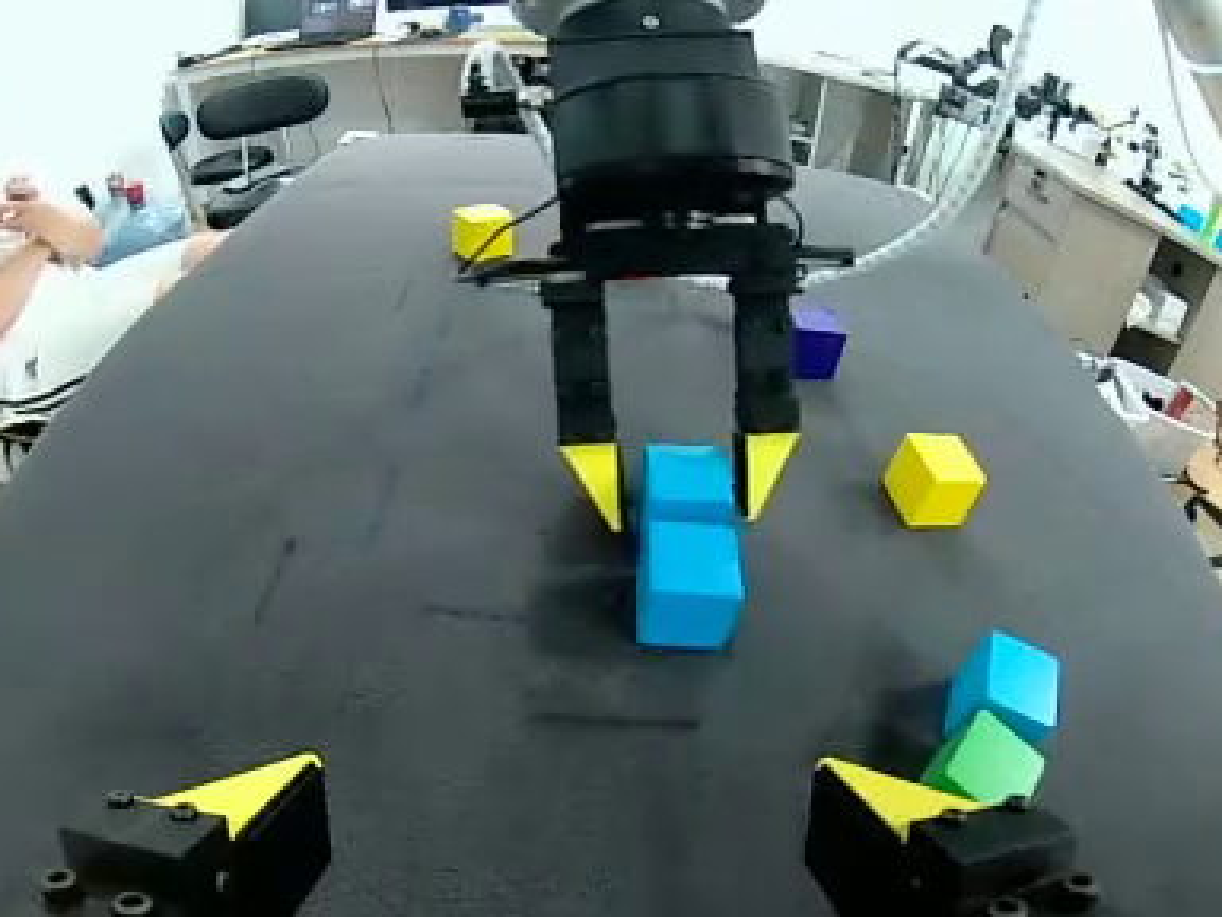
Suppose the robot is aiming for the blue cube at (x=685, y=590) but is positioned above the green cube at (x=984, y=762) by mistake. To fix this, should it move right or left?
(A) right (B) left
-> (B) left
If the image were rotated 180 degrees, which side of the green cube at (x=984, y=762) would the blue cube at (x=685, y=590) be on, left or right?
(A) right (B) left
-> (A) right
If the items were listed from top to bottom as they appear in the image, would the green cube at (x=984, y=762) come after the blue cube at (x=685, y=590)?
(A) yes (B) no
-> (A) yes
Leaving out the nearer of the green cube at (x=984, y=762) and the yellow cube at (x=934, y=479) to the camera, is the yellow cube at (x=934, y=479) the one left?
(A) no (B) yes
-> (B) yes
I want a half-size crop that includes the yellow cube at (x=934, y=479). Which half do I discard, left or right?
(A) right (B) left
-> (B) left
Does a leftward nudge carry the yellow cube at (x=934, y=479) away from the centre or toward the centre of the image?
(A) away from the centre (B) toward the centre
-> (B) toward the centre
